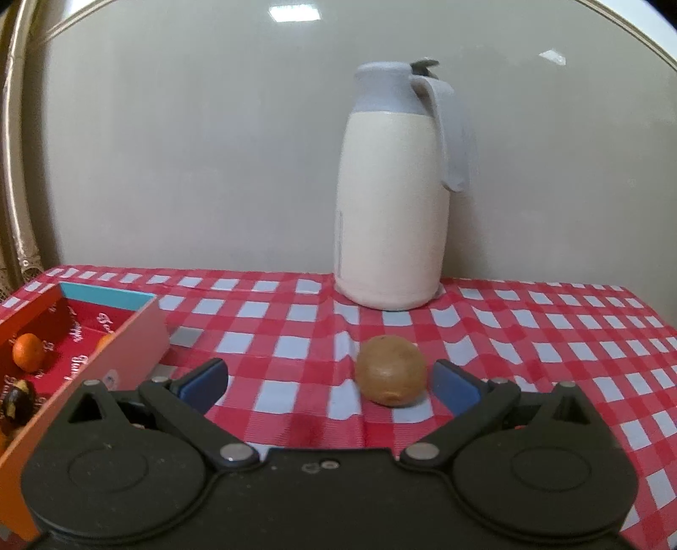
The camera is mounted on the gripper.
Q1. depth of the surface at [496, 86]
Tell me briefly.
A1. Maybe 33 centimetres.

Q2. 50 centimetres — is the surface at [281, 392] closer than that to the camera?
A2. Yes

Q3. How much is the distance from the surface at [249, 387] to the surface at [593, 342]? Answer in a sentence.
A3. It comes to 36 centimetres.

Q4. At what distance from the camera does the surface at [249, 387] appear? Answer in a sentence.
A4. It's about 23 centimetres away.

